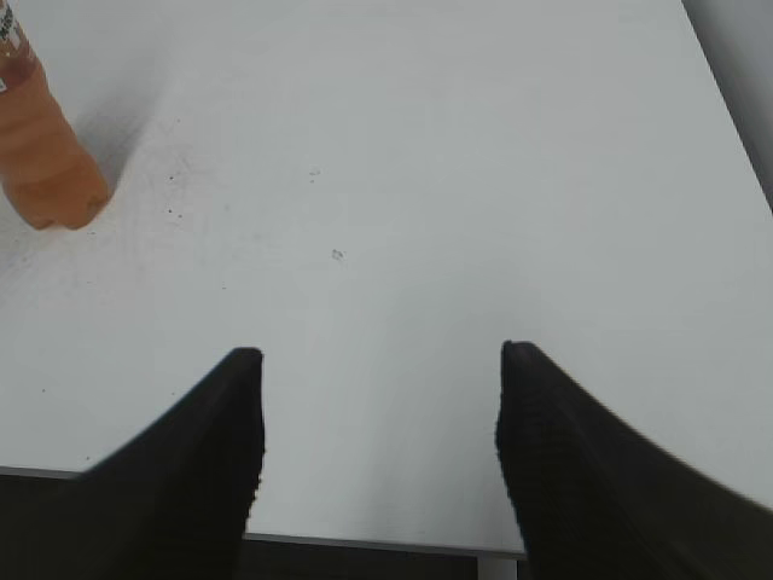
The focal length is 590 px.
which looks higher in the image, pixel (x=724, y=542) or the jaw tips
The jaw tips are higher in the image.
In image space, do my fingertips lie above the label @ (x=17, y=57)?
No.
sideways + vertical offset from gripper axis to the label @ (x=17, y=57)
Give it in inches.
The gripper should go 8.0 in to the left and 1.6 in up.
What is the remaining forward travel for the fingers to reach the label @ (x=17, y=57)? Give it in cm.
26.5 cm ahead.
